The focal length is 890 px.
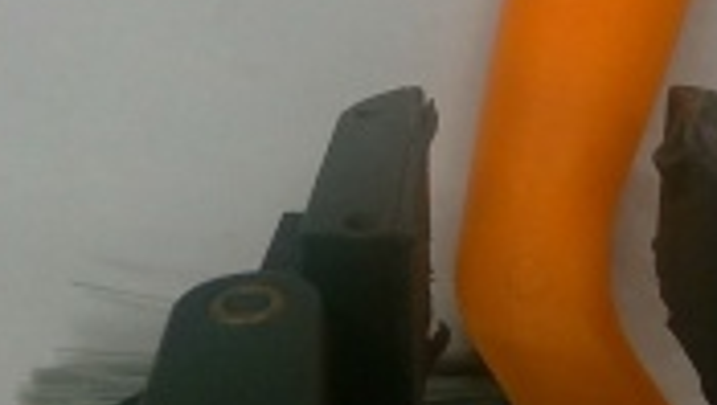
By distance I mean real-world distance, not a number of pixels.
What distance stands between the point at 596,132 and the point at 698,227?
0.024 metres

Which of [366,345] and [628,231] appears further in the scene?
[628,231]

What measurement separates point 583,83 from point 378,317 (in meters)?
0.049

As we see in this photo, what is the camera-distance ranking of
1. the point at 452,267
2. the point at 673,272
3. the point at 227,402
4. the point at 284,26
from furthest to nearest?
the point at 284,26 > the point at 452,267 > the point at 673,272 > the point at 227,402

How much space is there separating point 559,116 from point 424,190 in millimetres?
29

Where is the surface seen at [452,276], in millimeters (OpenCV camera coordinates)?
(12, 9, 115)

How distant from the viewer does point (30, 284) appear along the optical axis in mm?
138

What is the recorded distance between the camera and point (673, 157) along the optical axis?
0.092 m

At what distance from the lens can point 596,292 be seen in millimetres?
98

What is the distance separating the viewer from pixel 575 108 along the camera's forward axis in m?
0.107

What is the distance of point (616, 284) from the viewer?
120 mm

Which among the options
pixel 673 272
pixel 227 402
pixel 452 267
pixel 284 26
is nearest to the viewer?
pixel 227 402

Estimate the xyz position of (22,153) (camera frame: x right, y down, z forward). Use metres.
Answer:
(-0.050, -0.008, 0.142)

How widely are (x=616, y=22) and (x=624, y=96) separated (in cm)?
1.1

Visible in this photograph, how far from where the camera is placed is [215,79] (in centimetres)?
13.7

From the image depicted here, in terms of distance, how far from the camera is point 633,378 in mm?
92

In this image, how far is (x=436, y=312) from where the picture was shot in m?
0.113

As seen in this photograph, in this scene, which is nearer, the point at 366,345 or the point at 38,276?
the point at 366,345

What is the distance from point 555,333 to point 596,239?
12 mm

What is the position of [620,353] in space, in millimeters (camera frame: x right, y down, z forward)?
(29, 16, 94)

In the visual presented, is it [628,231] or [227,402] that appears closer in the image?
[227,402]

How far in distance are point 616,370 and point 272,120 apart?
0.065m

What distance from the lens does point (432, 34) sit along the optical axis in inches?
5.13
